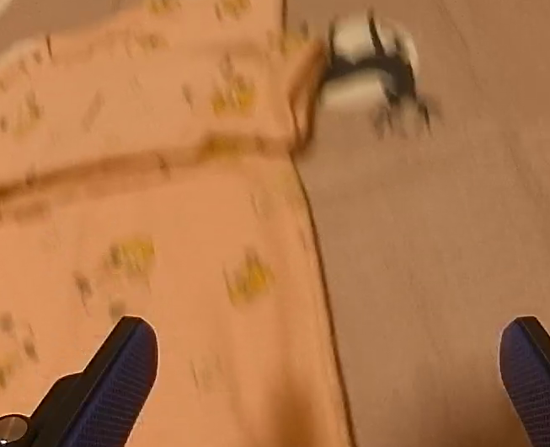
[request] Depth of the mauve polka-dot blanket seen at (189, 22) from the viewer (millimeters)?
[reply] Not in frame
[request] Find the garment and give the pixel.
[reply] (135, 249)
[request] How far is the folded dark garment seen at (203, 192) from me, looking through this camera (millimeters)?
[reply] Can't see any folded dark garment
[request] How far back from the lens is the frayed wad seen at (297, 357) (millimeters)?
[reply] Not in frame
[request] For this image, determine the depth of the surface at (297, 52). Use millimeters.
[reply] 273 millimeters
